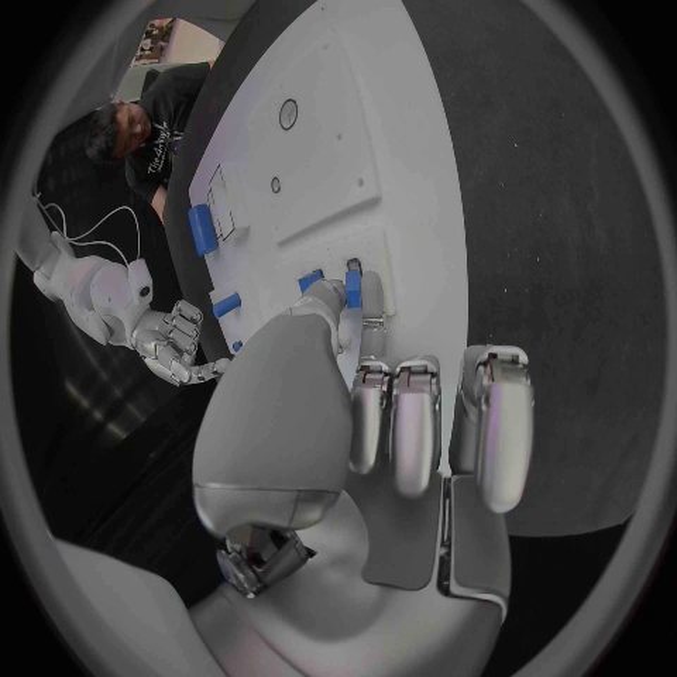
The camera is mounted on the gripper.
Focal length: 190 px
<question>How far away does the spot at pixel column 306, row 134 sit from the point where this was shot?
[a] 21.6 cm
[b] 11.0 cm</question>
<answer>[b] 11.0 cm</answer>
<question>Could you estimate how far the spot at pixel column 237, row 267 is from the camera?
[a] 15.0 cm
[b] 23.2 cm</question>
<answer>[b] 23.2 cm</answer>
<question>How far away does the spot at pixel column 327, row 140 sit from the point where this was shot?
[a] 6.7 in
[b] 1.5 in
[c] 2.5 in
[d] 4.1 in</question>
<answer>[d] 4.1 in</answer>
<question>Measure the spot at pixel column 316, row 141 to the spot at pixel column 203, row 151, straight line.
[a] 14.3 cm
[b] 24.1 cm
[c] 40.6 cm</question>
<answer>[b] 24.1 cm</answer>
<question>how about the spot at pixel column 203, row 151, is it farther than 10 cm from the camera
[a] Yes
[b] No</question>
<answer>[a] Yes</answer>
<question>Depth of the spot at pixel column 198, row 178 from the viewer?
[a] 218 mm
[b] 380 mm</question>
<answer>[a] 218 mm</answer>
